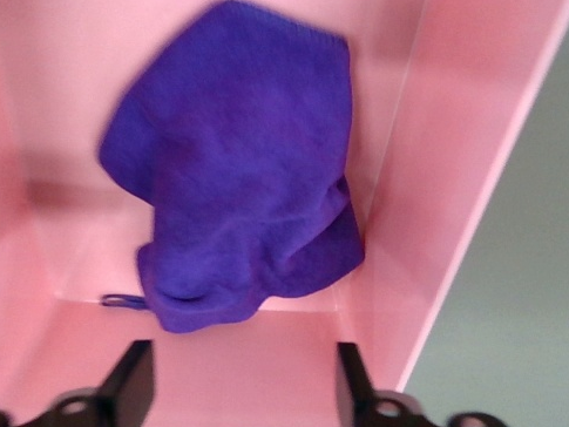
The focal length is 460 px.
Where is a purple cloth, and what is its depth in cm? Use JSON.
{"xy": [227, 136], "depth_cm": 23.6}
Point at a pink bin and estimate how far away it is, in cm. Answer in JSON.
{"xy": [34, 14], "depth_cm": 22.5}
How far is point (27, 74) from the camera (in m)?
0.241
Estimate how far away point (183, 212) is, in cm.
24.9
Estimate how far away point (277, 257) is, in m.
0.291
